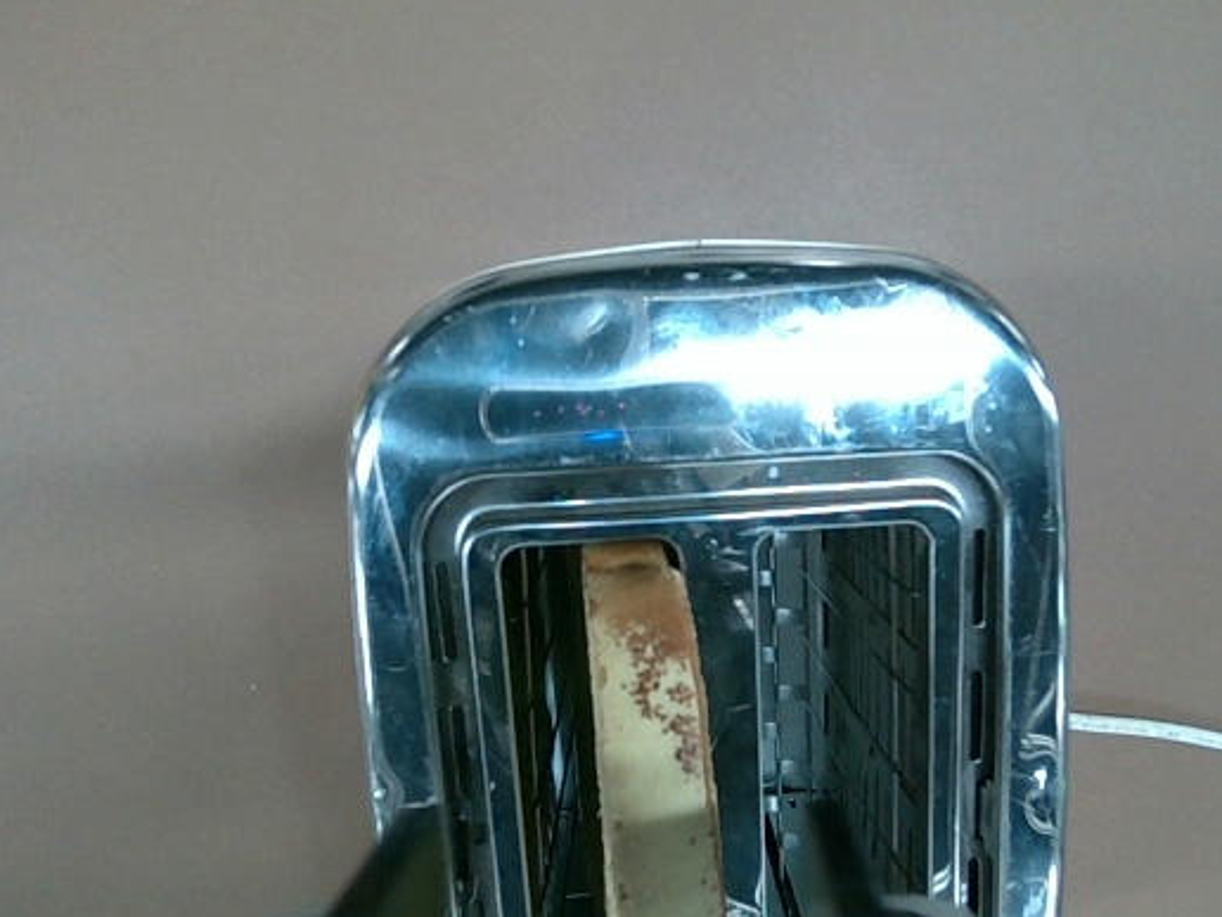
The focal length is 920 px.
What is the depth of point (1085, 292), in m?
0.362
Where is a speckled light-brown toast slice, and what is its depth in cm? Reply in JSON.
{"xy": [652, 790], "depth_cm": 16.2}
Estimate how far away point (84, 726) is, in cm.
36.8
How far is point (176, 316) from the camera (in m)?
0.342
